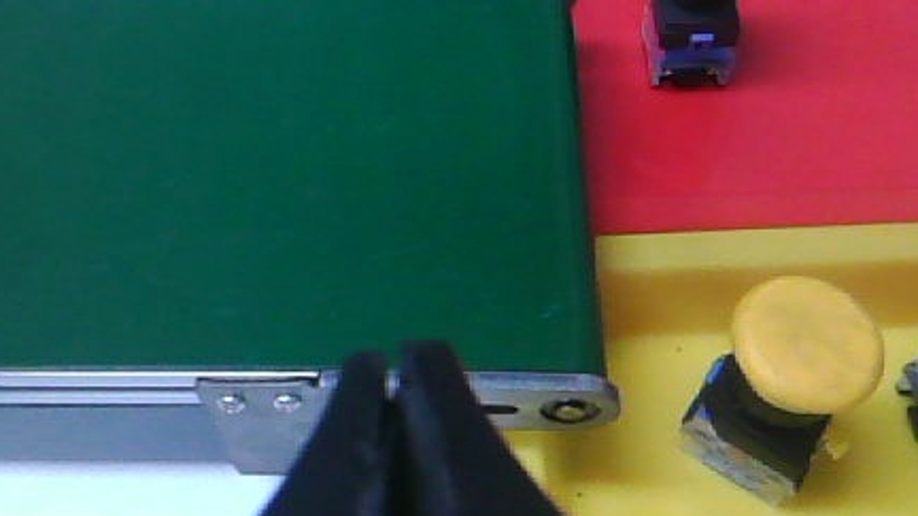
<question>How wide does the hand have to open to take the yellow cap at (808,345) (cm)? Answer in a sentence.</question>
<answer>The span of the yellow cap at (808,345) from edge to edge is 3.6cm.</answer>
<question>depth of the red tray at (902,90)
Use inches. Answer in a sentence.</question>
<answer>Looking through the camera, the red tray at (902,90) is about 15.9in away.</answer>
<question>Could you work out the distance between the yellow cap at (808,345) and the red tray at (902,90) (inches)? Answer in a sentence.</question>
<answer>The real-world distance between the yellow cap at (808,345) and the red tray at (902,90) is approximately 7.1in.</answer>
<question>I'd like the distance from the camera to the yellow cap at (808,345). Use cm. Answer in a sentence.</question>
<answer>From where the picture was taken, the yellow cap at (808,345) is about 26.7cm away.</answer>
